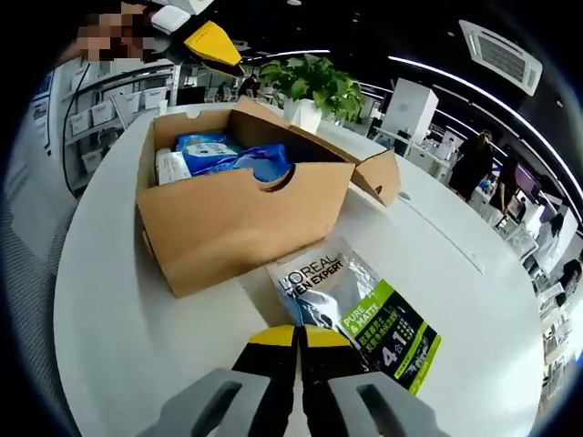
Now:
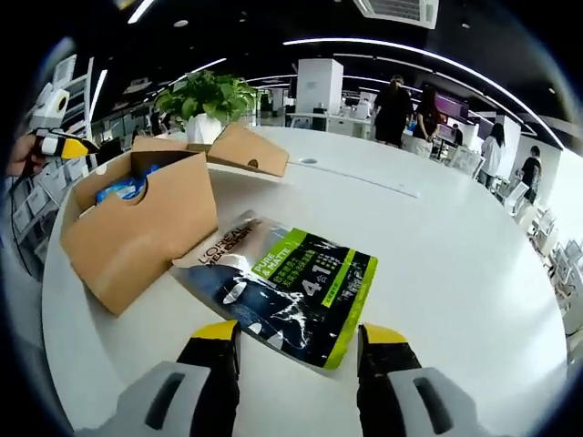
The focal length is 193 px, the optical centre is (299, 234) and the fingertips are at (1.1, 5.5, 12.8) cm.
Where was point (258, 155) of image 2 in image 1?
[384, 182]
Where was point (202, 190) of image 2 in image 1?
[332, 203]
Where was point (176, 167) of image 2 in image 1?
[326, 169]
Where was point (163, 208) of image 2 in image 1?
[290, 206]
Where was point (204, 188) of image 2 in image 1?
[335, 201]
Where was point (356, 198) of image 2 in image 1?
[438, 259]
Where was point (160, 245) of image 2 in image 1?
[262, 245]
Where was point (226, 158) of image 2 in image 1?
[365, 178]
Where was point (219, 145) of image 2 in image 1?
[368, 164]
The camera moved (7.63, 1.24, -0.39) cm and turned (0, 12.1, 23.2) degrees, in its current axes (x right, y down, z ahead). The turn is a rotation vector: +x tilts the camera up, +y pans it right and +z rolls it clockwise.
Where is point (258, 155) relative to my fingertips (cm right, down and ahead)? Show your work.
In image 1: (384, 182)
Lens distortion: too large to triangulate
Depth: about 22.4 cm
Right of the camera: about -5.1 cm
Down from the camera: about -10.0 cm
Offset = (right, down, depth) - fingertips = (-5.1, -10.0, 22.4) - (1.1, 5.5, 12.8) = (-6.2, -15.5, 9.6) cm
If I closed now, would that point be between the fingertips? no
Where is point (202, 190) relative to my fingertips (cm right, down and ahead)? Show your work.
In image 1: (332, 203)
Lens distortion: too large to triangulate
Depth: about 16.8 cm
Right of the camera: about -9.4 cm
Down from the camera: about -4.3 cm
Offset = (right, down, depth) - fingertips = (-9.4, -4.3, 16.8) - (1.1, 5.5, 12.8) = (-10.5, -9.8, 4.0) cm
If I closed now, would that point be between the fingertips? no
